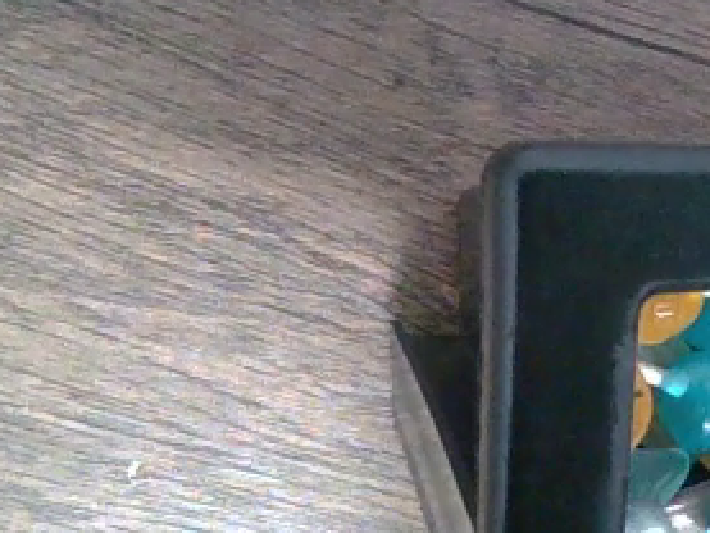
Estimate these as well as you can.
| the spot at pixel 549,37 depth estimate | 14 cm |
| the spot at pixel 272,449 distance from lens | 15 cm |
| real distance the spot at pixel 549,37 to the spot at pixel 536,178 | 8 cm |
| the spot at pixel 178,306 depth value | 14 cm |
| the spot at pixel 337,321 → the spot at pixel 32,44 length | 5 cm |
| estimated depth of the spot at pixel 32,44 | 14 cm |
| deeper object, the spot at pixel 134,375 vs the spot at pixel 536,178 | the spot at pixel 134,375 |
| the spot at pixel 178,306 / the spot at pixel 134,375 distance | 1 cm |
